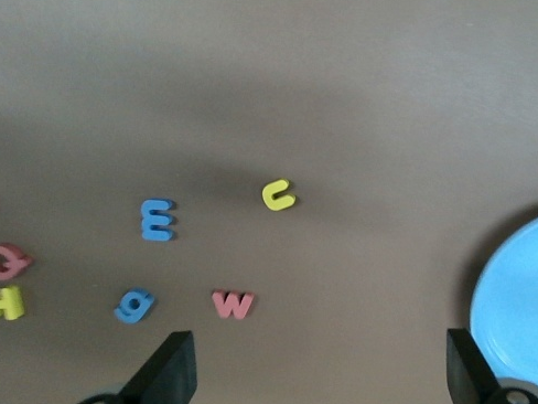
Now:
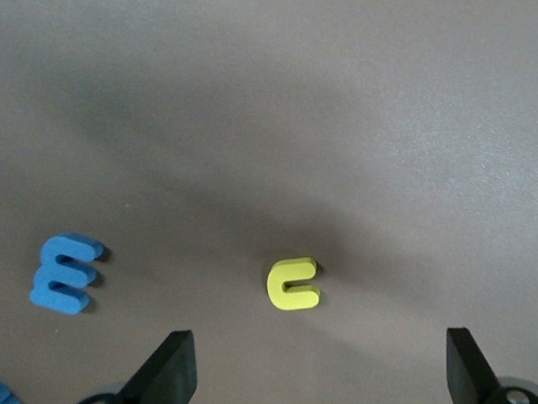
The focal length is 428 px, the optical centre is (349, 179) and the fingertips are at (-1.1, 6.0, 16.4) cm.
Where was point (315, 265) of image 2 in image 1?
[288, 182]
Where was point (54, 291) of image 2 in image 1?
[154, 230]
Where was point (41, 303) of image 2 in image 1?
[149, 237]
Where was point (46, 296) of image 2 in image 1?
[151, 233]
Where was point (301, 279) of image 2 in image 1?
[282, 190]
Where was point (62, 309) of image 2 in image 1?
[161, 239]
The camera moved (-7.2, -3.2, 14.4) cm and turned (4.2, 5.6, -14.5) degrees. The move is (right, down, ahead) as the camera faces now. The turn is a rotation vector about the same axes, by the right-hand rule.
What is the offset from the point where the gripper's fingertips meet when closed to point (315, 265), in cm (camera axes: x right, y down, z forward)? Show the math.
Match in image 1: (288, 182)
Lens distortion: small
Corrected for the turn = (288, 182) rotated by (-4.2, -5.6, 14.5) degrees = (242, 192)
Shift in x = 242 - 315 = -73 px
Pixels from centre = 242 - 349 = -107 px
Depth = (focal length * move right - pixels from centre * move ahead) / shift = (428 * (-7.2) - (-107) * 14.4) / (-73) = (-3081.6 - (-1540.8)) / (-73) = -1540.8 / (-73) = 21.1 cm
Right of the camera = (x - centre x) * depth / focal length = (315 - 349) * 21.1 / 428 = -1.7 cm
Down from the camera = (y - centre y) * depth / focal length = (265 - 179) * 21.1 / 428 = 4.2 cm
From the fingertips = (right, down, depth) - fingertips = (-1.7, 4.2, 21.1) - (-1.1, 6.0, 16.4) = (-0.6, -1.8, 4.7) cm
If I closed now, would that point be between the fingertips? no
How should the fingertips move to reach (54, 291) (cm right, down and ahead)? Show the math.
Match in image 1: (154, 230)
Lens distortion: small
Corrected for the turn = (154, 230) rotated by (-4.2, -5.6, 14.5) degrees = (88, 206)
Shift in y = 206 - 291 = -85 px
Pixels from centre = 206 - 179 = 27 px
Depth = (focal length * move down - pixels from centre * move ahead) / shift = (428 * (-3.2) - 27 * 14.4) / (-85) = (-1369.6 - 388.8) / (-85) = -1758.4 / (-85) = 20.7 cm
Right of the camera ~ -14.5 cm
Down from the camera ~ 5.5 cm
From the fingertips = (right, down, depth) - fingertips = (-14.5, 5.5, 20.7) - (-1.1, 6.0, 16.4) = (-13.4, -0.5, 4.3) cm
If I closed now, would that point be between the fingertips? no
